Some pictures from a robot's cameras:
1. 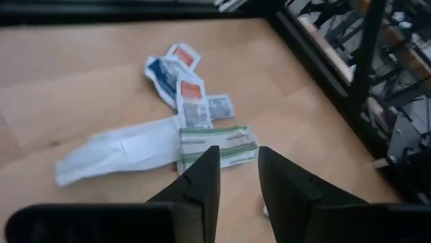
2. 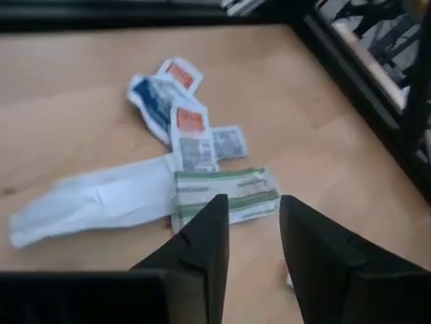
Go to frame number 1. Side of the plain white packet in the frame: left.
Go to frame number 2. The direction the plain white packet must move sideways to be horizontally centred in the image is right.
